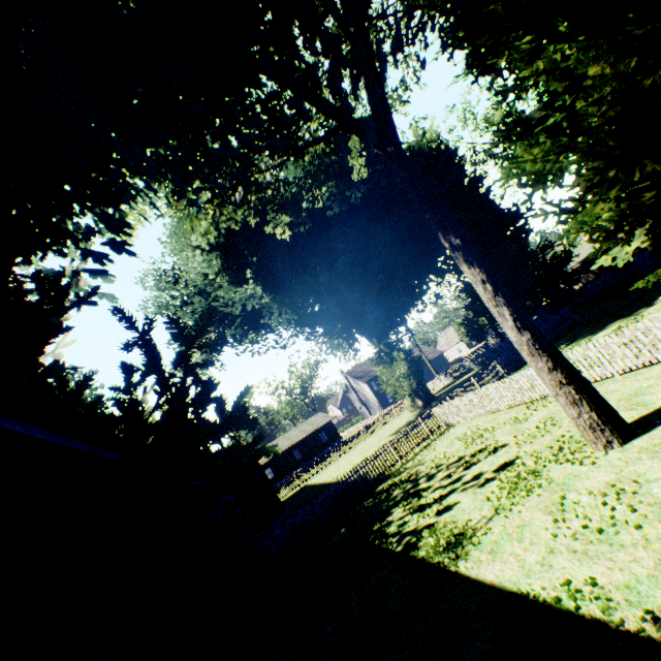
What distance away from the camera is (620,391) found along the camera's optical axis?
955 cm

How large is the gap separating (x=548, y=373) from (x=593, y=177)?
20.9 ft

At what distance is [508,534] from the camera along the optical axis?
21.8 feet

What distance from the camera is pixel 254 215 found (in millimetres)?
11906

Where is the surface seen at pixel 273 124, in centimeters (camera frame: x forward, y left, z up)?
(1016, 176, 634)

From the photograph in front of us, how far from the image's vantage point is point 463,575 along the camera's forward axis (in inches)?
249

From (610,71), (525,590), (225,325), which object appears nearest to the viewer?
(525,590)

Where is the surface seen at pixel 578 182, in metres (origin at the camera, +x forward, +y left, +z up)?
(11.04, -8.30, 4.95)

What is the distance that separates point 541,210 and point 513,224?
23.2m

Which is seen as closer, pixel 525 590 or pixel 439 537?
pixel 525 590

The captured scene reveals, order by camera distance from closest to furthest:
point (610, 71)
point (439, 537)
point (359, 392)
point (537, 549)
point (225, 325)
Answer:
1. point (537, 549)
2. point (439, 537)
3. point (610, 71)
4. point (225, 325)
5. point (359, 392)

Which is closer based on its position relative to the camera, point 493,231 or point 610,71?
point 610,71

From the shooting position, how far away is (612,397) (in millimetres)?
9531

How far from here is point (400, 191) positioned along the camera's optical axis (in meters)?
27.7

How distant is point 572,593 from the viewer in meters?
4.50

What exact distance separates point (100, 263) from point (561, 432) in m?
11.8

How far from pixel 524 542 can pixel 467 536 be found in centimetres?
159

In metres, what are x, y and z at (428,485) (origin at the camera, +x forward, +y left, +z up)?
(12.08, -3.57, -5.68)

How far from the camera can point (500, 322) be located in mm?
8281

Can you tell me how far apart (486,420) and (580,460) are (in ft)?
26.6

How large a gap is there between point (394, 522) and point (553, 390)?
21.6 feet

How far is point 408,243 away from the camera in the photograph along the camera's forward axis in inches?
1130

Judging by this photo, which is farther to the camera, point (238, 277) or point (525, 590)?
point (238, 277)
